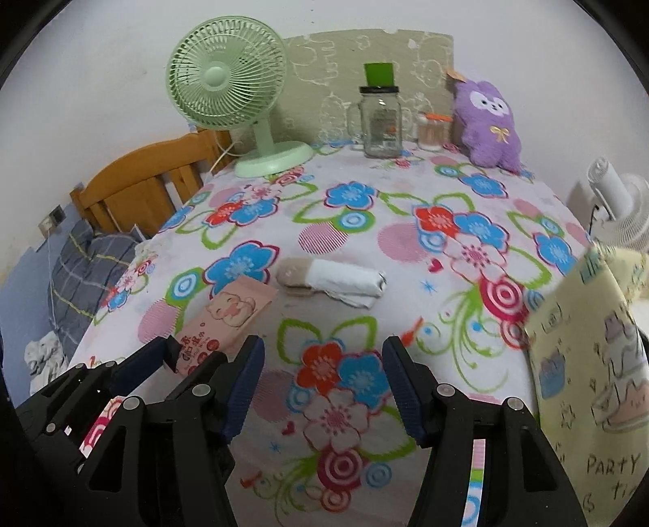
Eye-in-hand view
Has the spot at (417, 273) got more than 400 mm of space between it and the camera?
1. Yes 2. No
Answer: 2
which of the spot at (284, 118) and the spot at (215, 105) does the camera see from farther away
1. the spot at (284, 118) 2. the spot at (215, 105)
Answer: 1
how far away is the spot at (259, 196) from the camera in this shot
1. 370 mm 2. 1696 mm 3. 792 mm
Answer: 1
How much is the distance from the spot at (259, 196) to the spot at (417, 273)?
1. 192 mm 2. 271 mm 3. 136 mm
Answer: 2
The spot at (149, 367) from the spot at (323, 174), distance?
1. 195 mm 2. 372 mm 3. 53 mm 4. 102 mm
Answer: 2
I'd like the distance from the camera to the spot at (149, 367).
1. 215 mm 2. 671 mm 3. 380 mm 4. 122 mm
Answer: 4
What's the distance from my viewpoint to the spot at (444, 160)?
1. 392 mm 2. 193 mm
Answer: 1
